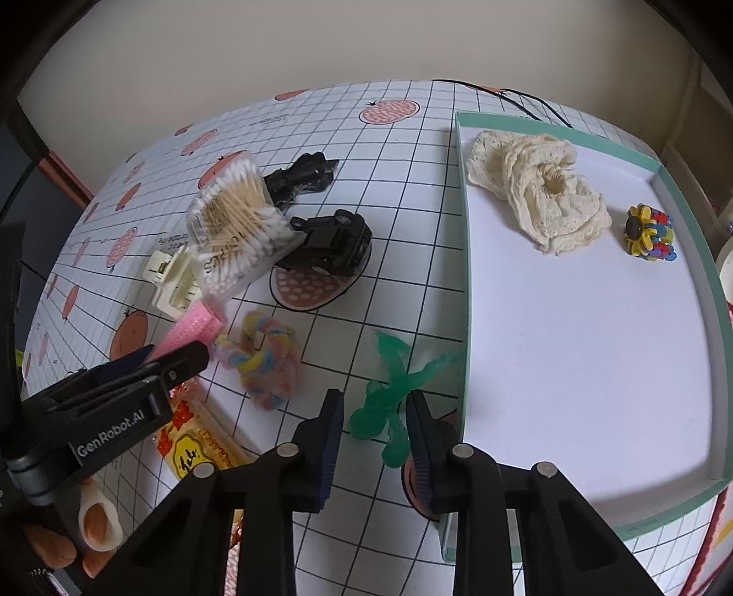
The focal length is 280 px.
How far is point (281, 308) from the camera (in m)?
0.17
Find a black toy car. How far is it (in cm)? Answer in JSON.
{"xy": [334, 247], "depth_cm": 14.3}
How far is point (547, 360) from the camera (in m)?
0.13
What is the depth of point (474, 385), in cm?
13.2
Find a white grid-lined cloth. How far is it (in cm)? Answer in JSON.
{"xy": [367, 543], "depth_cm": 11.2}
